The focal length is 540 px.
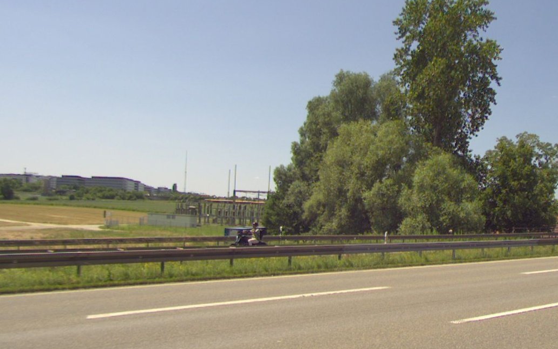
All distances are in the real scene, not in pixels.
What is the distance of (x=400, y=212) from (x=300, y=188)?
70.4 feet

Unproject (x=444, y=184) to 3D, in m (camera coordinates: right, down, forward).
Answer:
(15.28, 0.79, 48.39)

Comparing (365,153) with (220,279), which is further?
(365,153)

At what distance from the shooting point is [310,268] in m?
16.1

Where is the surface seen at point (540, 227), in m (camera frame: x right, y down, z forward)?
(30.87, 5.83, 59.62)

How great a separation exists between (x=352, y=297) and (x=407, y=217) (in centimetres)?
3872

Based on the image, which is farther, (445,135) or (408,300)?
(445,135)

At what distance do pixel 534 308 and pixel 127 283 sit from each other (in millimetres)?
9074

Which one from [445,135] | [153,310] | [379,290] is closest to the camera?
[153,310]

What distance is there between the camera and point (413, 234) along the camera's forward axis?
3914 centimetres

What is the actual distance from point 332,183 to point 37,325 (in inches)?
1945

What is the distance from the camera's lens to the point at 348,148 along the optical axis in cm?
5735

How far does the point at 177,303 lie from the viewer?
10.1 meters

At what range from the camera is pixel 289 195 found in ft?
236

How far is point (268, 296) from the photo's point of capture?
426 inches

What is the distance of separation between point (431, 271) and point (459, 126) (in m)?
45.9

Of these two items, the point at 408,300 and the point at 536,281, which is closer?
the point at 408,300

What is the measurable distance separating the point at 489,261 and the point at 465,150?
4249cm

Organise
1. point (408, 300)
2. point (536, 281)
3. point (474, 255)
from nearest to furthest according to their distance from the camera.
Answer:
point (408, 300) < point (536, 281) < point (474, 255)

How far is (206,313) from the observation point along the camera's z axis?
8876 mm

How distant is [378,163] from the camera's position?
53.4 m

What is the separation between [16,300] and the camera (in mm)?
10841

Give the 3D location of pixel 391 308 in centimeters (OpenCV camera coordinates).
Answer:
(193, 221, 895)
